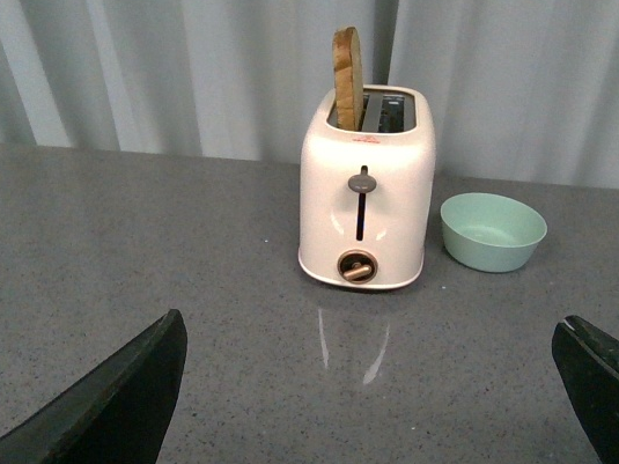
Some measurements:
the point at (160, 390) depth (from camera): 9 centimeters.
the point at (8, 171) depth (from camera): 75 centimeters.
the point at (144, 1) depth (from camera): 68 centimeters.
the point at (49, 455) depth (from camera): 6 centimeters.
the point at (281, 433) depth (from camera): 35 centimeters.
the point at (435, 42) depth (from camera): 64 centimeters.
